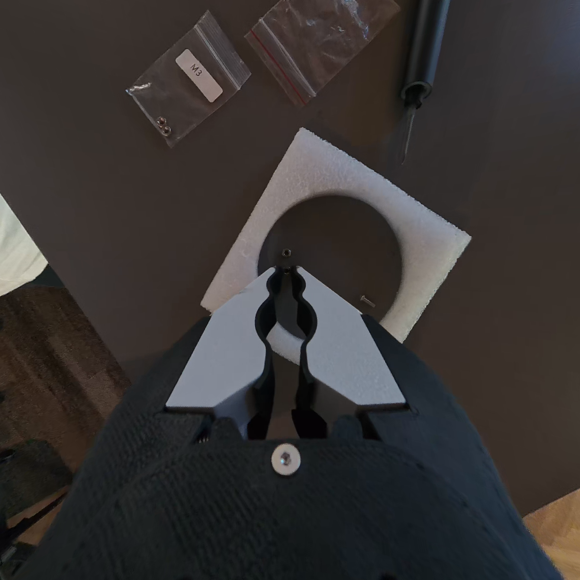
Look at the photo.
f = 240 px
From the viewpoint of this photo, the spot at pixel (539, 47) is 0.143 meters away.
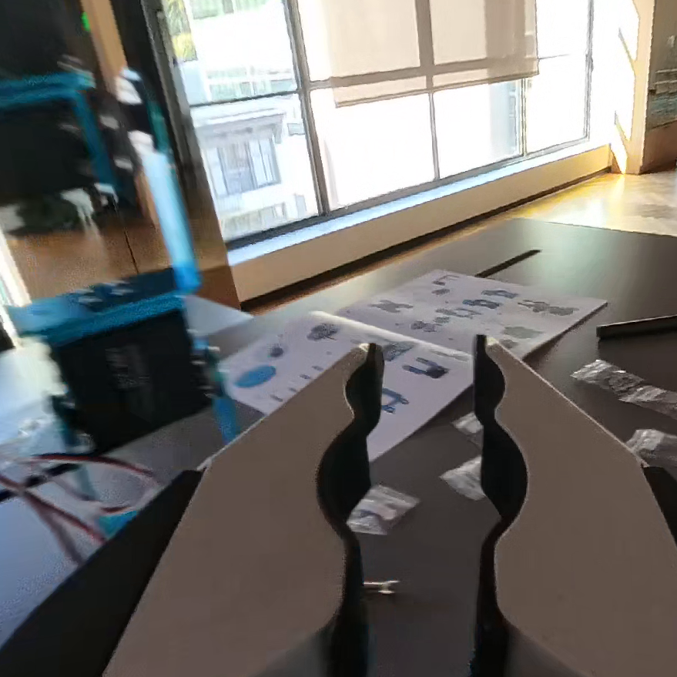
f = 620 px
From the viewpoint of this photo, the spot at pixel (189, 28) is 3.851 meters away.
